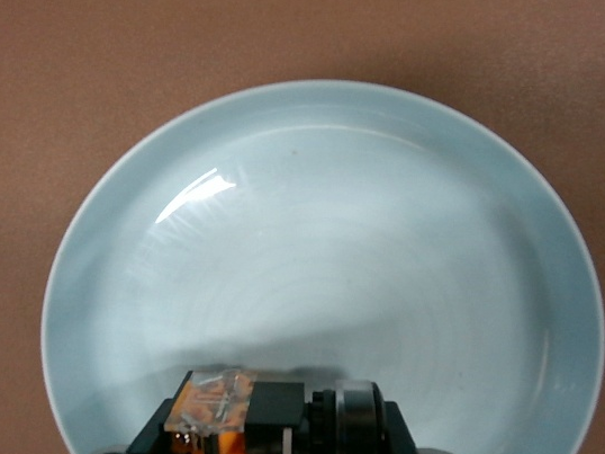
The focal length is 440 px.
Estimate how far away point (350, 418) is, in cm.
12.6
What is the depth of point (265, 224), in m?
0.140
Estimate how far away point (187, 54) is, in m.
0.134
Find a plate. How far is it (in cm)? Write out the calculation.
Location: (315, 232)
Edge pixels: (54, 262), (598, 291)
Apparent size = sqrt((598 - 54)^2 + (291 - 262)^2) = 545 px
Real size: about 16.7 cm
Distance = focal length * real size / apparent size = 440 * 16.7 / 545 = 13.5 cm
